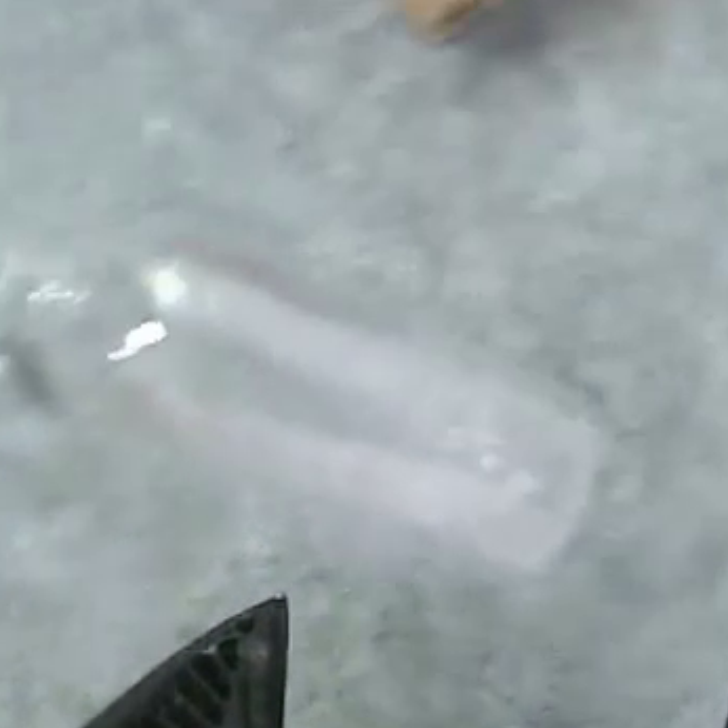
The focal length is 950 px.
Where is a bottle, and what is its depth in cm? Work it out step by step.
Location: (182, 350)
Edge pixels: (24, 297), (587, 497)
Span in the image = sqrt((587 - 24)**2 + (497 - 297)**2) = 597 px
Actual span ~ 13.4 cm
Depth = focal length * actual span / span in the image = 950 * 13.4 / 597 = 21.3 cm
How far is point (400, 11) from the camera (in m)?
0.21
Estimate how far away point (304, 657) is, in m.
0.21
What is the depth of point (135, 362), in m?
0.19
